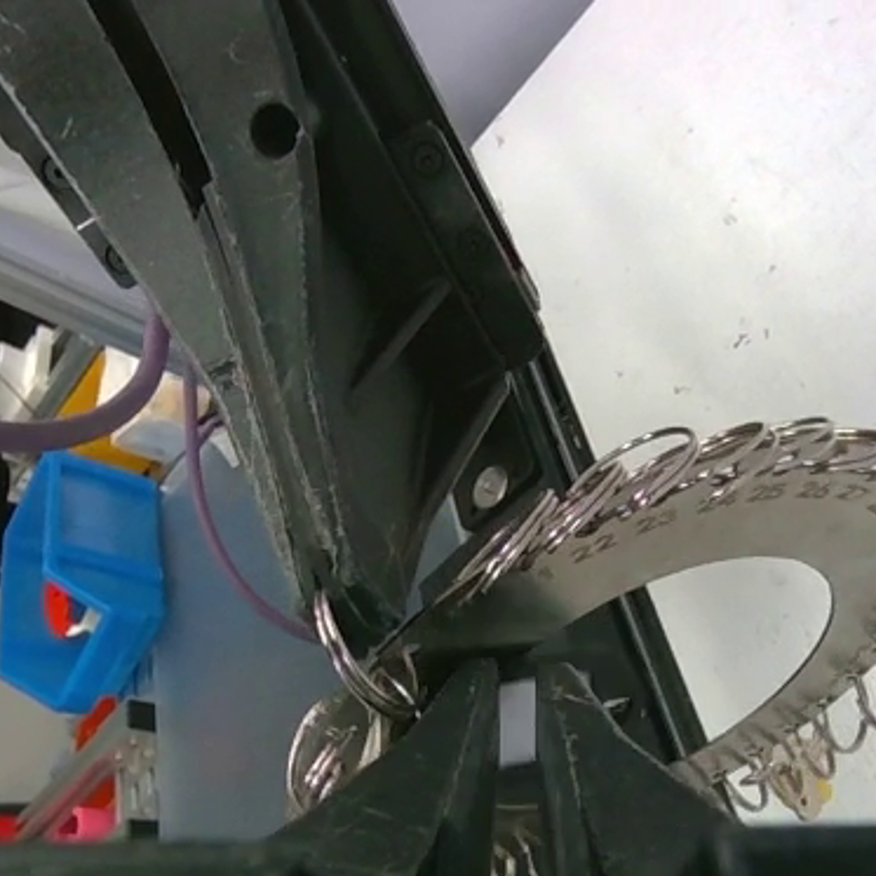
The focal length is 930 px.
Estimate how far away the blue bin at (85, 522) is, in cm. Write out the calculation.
True span ~ 25.9 cm
Opposite edges: (72, 713), (93, 460)
Apparent span = sqrt((93 - 72)**2 + (713 - 460)**2) = 254 px
Depth = focal length * true span / apparent span = 930 * 25.9 / 254 = 94.8 cm
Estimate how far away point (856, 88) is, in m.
0.490
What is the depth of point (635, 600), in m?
0.504
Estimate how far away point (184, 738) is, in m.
0.824
